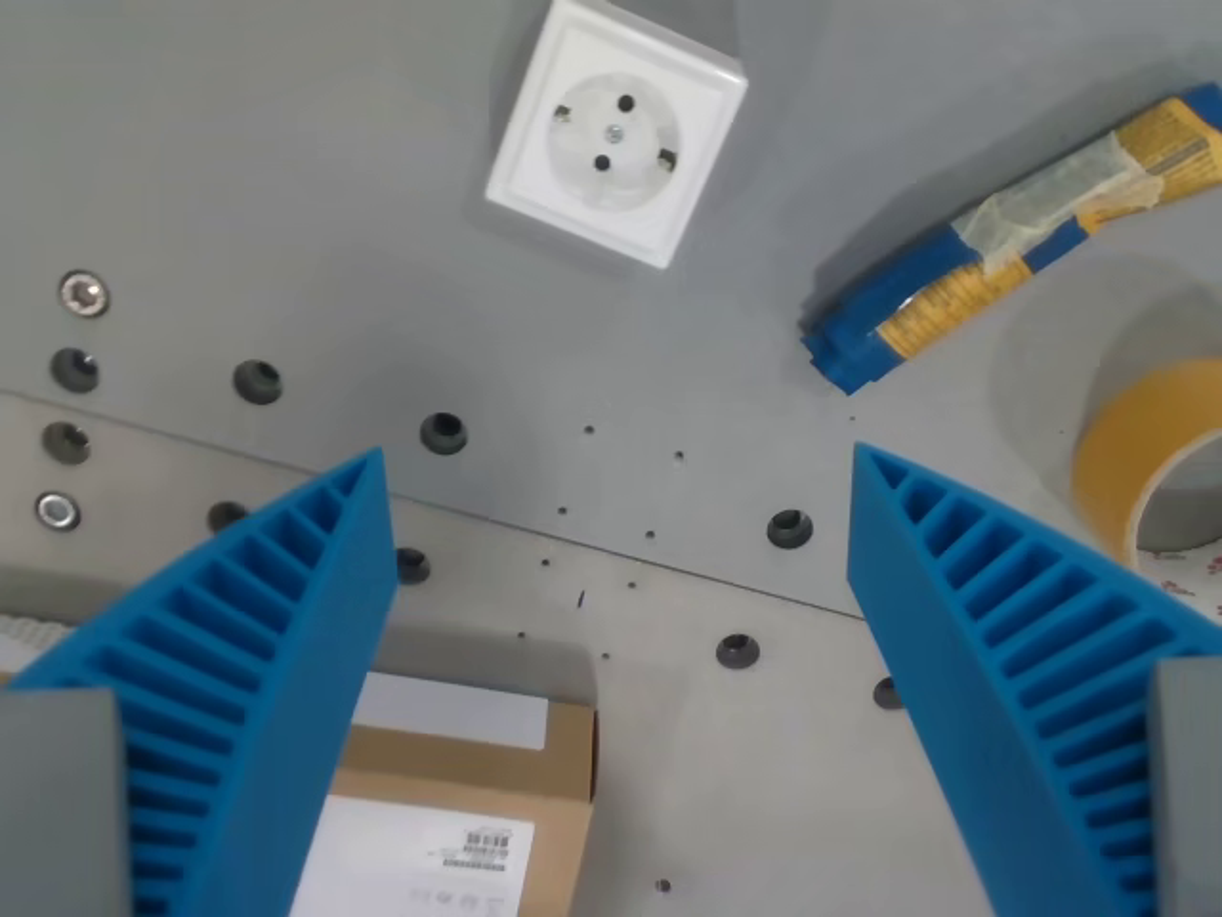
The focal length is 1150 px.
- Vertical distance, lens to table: 0.401 meters
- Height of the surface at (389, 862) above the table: 0.066 meters
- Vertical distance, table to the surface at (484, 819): 0.065 meters
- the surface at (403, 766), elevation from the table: 0.059 meters
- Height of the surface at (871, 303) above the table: 0.029 meters
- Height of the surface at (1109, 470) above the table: 0.025 meters
